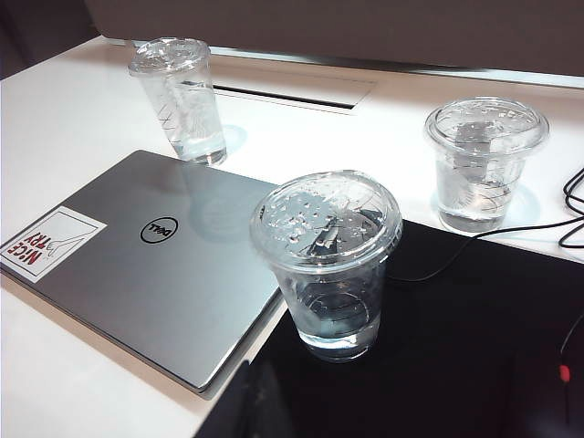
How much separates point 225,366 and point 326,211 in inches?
6.17

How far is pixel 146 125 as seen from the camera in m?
0.682

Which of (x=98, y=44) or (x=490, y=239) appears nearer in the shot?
(x=490, y=239)

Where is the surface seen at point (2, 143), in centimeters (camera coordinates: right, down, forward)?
(-50.6, -12.7, 71.3)

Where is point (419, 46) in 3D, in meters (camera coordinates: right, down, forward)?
(0.187, -0.263, 0.640)

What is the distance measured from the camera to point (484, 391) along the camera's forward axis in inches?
11.13

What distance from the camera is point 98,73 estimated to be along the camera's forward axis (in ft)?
3.003

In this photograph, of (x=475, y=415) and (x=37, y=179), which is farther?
(x=37, y=179)

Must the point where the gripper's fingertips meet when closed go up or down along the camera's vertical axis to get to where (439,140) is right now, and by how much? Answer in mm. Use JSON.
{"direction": "up", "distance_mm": 102}

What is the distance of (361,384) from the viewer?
0.300 meters

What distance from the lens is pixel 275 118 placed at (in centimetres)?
63.7

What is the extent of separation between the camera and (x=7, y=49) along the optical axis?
1026mm

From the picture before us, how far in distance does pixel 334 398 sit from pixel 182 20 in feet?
2.719

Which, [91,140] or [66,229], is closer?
[66,229]

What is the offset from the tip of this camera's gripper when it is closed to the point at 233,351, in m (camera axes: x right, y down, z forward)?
(-0.041, 0.068, 0.229)

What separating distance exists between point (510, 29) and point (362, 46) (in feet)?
0.732

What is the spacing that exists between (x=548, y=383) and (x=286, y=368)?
17.6cm

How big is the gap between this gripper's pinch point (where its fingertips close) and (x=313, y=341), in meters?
0.214

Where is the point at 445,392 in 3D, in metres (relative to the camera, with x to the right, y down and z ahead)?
(0.102, 0.120, 0.287)

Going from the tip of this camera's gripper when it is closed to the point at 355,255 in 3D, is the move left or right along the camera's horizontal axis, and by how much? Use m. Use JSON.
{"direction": "right", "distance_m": 0.042}

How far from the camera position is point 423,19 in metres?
0.608

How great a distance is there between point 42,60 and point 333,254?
1197mm

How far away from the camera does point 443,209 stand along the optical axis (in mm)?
401

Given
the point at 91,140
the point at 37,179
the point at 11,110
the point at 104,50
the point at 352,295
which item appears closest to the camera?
the point at 352,295

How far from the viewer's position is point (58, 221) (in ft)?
1.584

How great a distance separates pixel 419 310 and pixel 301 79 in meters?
0.512

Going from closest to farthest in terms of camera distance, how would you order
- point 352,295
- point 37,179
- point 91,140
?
point 352,295 → point 37,179 → point 91,140
